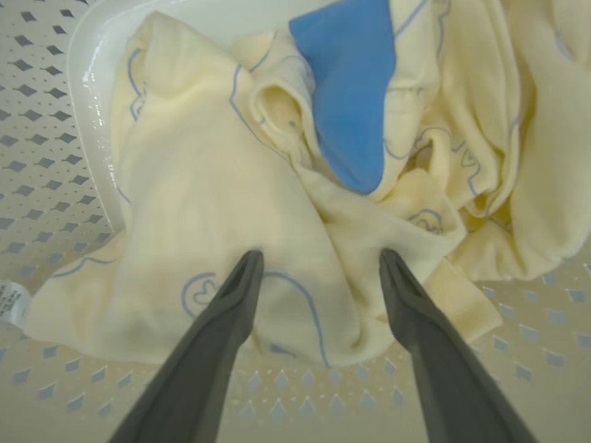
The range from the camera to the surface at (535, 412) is 9.9 centimeters.
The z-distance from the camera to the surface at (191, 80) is 14.6 centimeters.
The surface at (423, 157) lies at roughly 13.0 centimeters from the camera.
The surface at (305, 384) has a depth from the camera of 14.4 centimeters.
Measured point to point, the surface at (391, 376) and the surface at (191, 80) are 16.7 centimeters apart.
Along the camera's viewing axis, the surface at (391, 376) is 13.6 centimeters out.
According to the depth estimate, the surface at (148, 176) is 13.9 centimeters from the camera.
